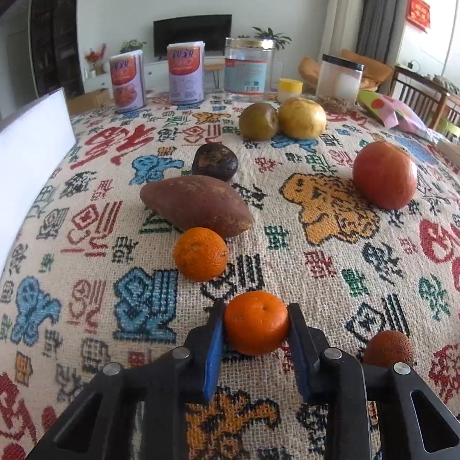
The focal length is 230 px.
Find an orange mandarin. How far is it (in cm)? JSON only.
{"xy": [256, 322], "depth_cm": 9.9}
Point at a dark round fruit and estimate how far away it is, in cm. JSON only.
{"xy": [215, 162], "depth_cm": 17.9}
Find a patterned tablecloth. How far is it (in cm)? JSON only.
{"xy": [333, 264], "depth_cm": 15.2}
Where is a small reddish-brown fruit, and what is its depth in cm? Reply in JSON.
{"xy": [388, 347], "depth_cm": 9.2}
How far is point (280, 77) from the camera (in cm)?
213.0
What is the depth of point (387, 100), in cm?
34.9
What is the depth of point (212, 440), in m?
0.083
